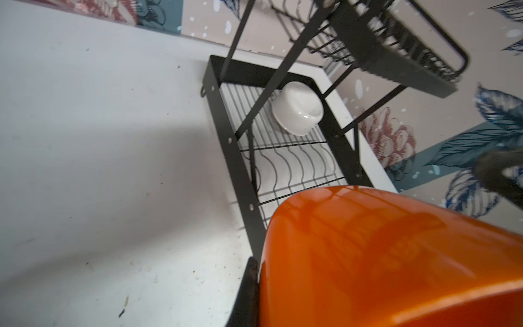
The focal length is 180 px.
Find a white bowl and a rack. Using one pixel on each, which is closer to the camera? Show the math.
White bowl: pixel (297, 105), depth ≈ 36.5 cm
Rack: pixel (385, 48), depth ≈ 11.8 cm
Compare the depths: 11.8 < 36.5
Answer: rack
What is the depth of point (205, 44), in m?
0.433
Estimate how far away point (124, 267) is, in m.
0.199
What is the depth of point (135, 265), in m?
0.204
